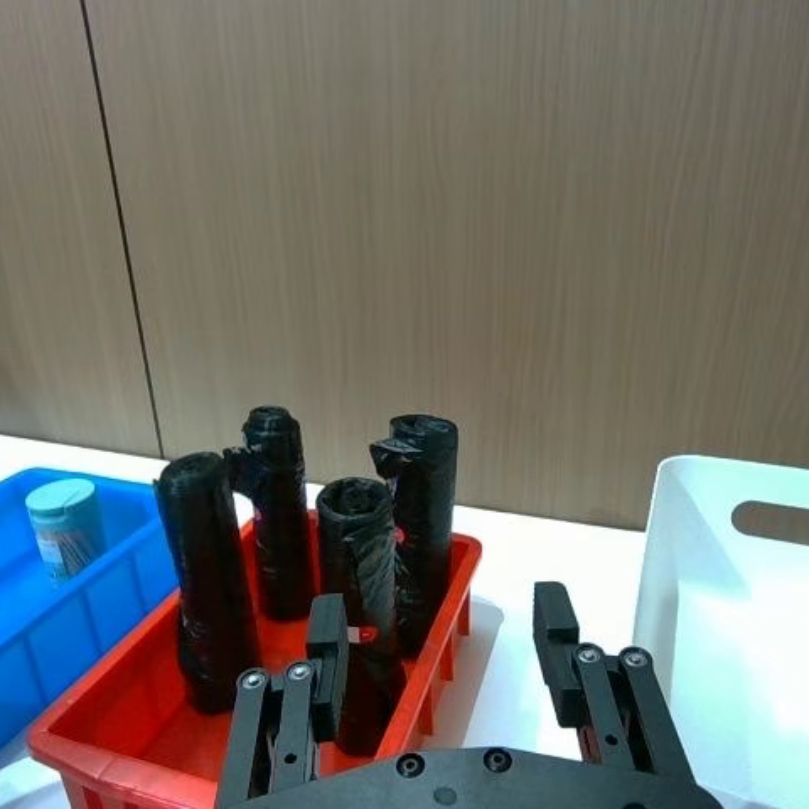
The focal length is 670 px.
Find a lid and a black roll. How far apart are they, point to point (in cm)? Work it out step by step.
Lid: at (59, 498), depth ~ 50.8 cm
Black roll: at (216, 631), depth ~ 39.3 cm
Offset in the image plane ~ 16.9 cm
Depth offset = 50.8 - 39.3 = 11.5 cm
Distance = sqrt(offset in the image plane**2 + depth offset**2) = sqrt(16.9**2 + 11.5**2) = 20.4 cm
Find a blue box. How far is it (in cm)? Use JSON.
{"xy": [48, 632], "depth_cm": 41.3}
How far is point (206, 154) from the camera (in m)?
0.620
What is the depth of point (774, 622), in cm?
49.3
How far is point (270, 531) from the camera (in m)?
0.471
